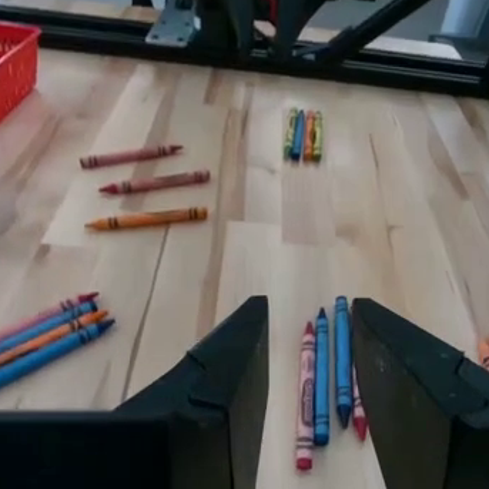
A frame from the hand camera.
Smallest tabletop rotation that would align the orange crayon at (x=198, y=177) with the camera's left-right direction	19°
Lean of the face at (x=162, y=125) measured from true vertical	90°
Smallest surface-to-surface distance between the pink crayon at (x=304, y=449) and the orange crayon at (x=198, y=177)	168 mm
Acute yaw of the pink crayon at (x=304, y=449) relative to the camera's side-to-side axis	84°
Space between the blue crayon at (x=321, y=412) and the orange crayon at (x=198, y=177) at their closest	163 mm
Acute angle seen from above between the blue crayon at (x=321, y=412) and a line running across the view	83°
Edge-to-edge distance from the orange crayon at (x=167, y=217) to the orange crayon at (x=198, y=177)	34 mm
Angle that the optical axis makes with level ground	45°
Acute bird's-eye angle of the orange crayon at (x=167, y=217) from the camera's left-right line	15°
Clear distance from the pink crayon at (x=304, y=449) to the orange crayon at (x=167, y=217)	125 mm
